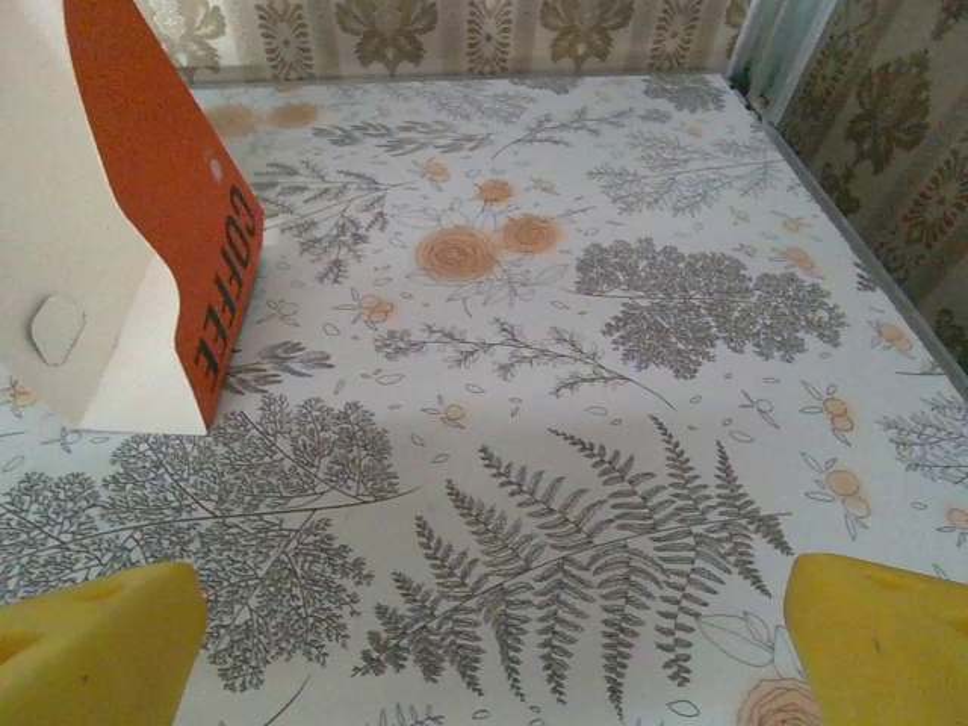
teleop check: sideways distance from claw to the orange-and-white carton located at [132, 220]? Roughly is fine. Looks like 111 mm to the left.
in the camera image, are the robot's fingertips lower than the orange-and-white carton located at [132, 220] Yes.
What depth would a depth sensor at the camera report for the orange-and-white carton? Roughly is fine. 182 mm or so.
